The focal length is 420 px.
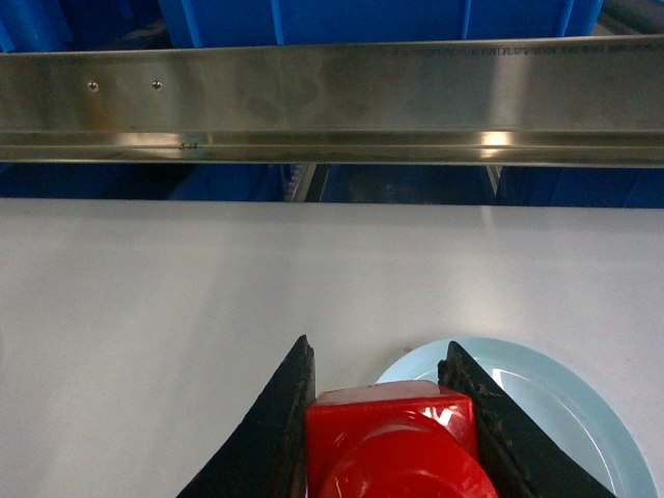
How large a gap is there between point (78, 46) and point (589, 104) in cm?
42.2

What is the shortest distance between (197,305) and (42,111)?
0.720ft

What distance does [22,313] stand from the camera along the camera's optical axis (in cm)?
38.4

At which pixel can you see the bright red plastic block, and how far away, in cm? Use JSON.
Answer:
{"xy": [399, 442], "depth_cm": 6.3}

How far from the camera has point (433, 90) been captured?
0.31 metres

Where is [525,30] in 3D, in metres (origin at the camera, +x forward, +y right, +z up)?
(0.286, 0.129, 0.159)

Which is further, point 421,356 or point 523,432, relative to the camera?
point 421,356

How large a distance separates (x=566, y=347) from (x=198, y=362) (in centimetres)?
29.6

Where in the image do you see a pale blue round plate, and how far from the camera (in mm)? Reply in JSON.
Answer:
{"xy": [565, 410], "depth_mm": 288}

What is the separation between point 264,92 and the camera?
0.33 m

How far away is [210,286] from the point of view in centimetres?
39.0

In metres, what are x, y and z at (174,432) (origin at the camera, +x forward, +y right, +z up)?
(0.304, -0.122, -0.128)

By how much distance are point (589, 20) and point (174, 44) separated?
30.3cm

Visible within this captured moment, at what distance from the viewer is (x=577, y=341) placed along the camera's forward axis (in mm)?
329

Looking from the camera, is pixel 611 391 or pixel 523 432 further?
pixel 611 391

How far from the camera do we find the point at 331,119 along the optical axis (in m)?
0.34

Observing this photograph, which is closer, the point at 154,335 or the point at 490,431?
the point at 490,431

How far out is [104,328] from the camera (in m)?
0.37

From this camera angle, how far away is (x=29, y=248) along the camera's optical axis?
441mm
